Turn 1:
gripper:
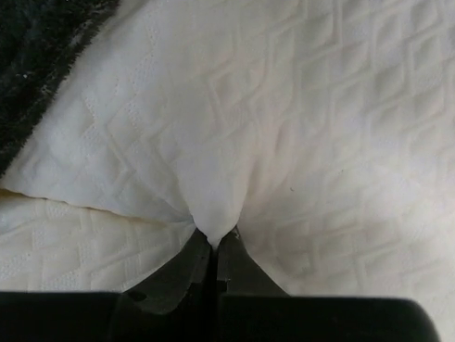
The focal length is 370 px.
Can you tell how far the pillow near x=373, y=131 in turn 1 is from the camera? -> About 13.8 centimeters.
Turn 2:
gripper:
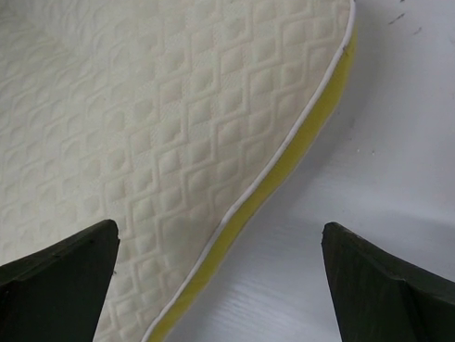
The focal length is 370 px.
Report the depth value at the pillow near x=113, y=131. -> About 17.9 centimeters.
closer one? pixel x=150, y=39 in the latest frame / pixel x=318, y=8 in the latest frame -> Pixel x=318, y=8 in the latest frame.
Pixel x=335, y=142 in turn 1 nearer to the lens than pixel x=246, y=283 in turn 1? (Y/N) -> N.
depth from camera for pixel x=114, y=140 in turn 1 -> About 13.3 centimeters.
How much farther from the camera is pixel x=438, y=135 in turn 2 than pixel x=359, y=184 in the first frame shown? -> 7.3 centimeters.
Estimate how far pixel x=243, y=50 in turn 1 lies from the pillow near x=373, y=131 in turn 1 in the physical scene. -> About 5.8 centimeters.
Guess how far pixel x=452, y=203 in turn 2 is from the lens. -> About 20.9 centimeters.
